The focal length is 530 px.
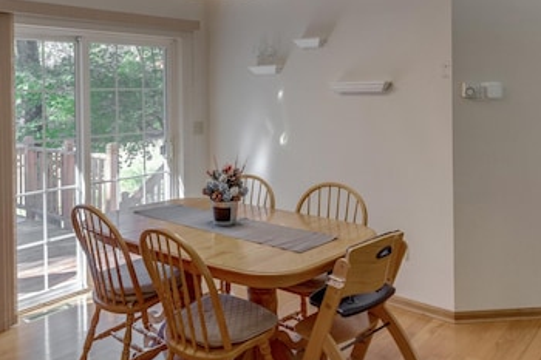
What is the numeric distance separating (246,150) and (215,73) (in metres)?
0.77

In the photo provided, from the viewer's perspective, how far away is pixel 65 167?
3785 mm

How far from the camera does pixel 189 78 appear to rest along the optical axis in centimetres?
458

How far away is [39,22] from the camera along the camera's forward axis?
134 inches

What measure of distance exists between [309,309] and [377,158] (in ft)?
3.80

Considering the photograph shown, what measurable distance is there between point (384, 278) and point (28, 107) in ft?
8.56

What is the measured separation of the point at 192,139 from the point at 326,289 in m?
2.74

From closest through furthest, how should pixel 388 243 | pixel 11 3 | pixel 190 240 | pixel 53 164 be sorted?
pixel 388 243
pixel 190 240
pixel 11 3
pixel 53 164

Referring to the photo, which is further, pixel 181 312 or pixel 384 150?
pixel 384 150

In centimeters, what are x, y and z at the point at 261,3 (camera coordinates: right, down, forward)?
(-7, -148, 435)

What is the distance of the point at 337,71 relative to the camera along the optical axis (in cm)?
391

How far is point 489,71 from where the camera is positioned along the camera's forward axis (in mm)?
3328

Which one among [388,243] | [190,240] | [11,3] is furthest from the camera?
[11,3]

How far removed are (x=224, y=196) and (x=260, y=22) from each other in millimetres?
2062

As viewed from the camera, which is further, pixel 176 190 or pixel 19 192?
pixel 176 190

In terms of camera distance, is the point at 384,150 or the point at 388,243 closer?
the point at 388,243

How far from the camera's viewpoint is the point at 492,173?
3422 mm

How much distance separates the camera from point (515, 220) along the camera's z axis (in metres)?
3.49

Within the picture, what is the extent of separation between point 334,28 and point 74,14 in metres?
1.85

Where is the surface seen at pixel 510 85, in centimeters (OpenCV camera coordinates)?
(150, -59, 336)

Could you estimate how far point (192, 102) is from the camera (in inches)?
182

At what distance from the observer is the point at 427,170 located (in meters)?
3.51

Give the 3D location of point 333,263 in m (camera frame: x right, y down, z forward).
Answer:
(0.27, 0.36, 2.39)
